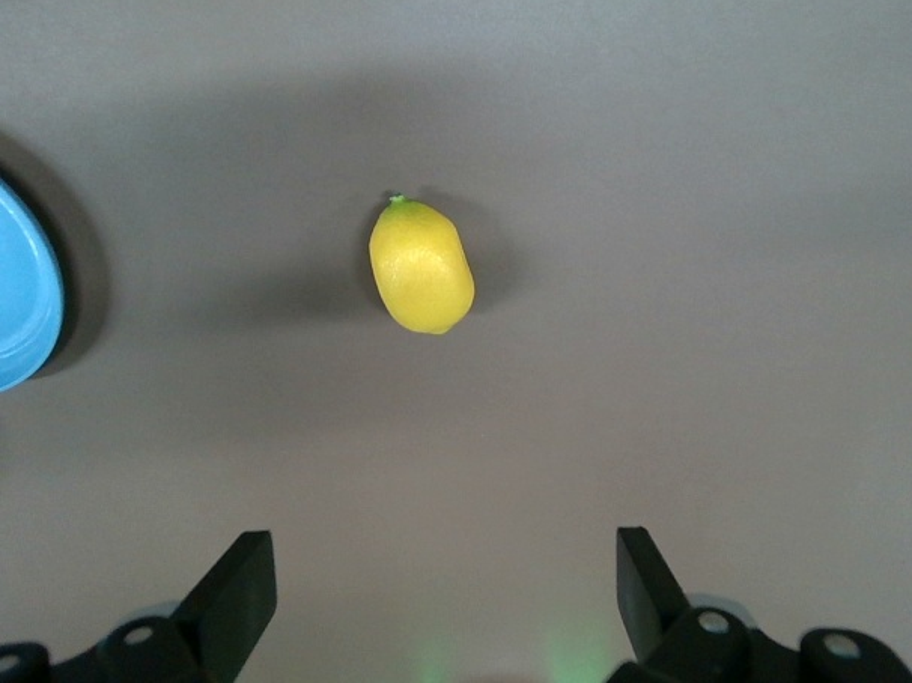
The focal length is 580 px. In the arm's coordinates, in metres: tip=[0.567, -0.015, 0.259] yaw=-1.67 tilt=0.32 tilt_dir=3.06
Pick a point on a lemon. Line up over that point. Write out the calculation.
Lemon: at (419, 265)
Going straight down, the gripper lands at: (460, 273)
Gap right in the picture: about -0.024 m
Gap up in the picture: about 0.009 m
Picture right, in the arm's axes = (cos(yaw), sin(yaw)) = (cos(-1.67), sin(-1.67)) = (-0.099, -0.995)
Picture up, in the arm's axes = (-sin(yaw), cos(yaw)) = (0.995, -0.099)
Move = gap right * picture right + gap up * picture up = -0.024 * (-0.099, -0.995) + 0.009 * (0.995, -0.099) = (0.011, 0.023) m
Goal = tip + move = (0.567, -0.015) + (0.011, 0.023) = (0.578, 0.008) m
Length of the move = sqrt(0.011^2 + 0.023^2) = 0.025 m
Lined up already (within 0.02 m)? 0.025 >= 0.02, so no
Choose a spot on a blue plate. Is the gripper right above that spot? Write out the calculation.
Blue plate: at (32, 283)
Going straight down, the gripper lands at: (460, 273)
Gap right in the picture: about -0.292 m
Gap up in the picture: about -0.016 m
Picture right, in the arm's axes = (cos(yaw), sin(yaw)) = (cos(-1.67), sin(-1.67)) = (-0.099, -0.995)
Picture up, in the arm's axes = (-sin(yaw), cos(yaw)) = (0.995, -0.099)
Move = gap right * picture right + gap up * picture up = -0.292 * (-0.099, -0.995) + (-0.016) * (0.995, -0.099) = (0.013, 0.292) m
Goal = tip + move = (0.567, -0.015) + (0.013, 0.292) = (0.580, 0.277) m
Length of the move = sqrt(0.013^2 + 0.292^2) = 0.292 m
Lined up (within 0.02 m)? 0.292 >= 0.02, so no
